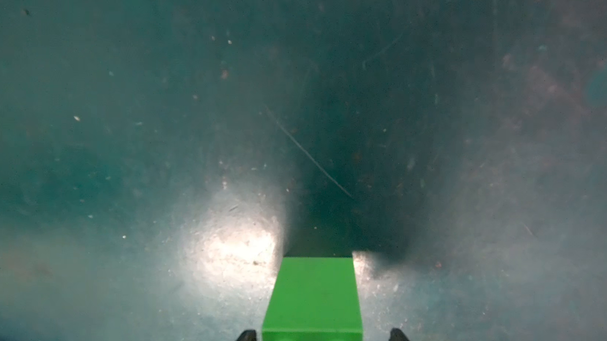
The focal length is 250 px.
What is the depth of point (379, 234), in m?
0.11
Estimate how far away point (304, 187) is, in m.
0.10
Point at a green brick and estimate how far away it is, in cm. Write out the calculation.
Pixel: (313, 327)
Edges: (262, 335), (362, 336)
Span in the image = √((362 - 262)² + (336 - 335)²) = 100 px
Actual span ≈ 3.1 cm
Distance from the camera = focal length · actual span / span in the image = 250 · 3.1 / 100 = 7.8 cm
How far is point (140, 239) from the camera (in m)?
0.12
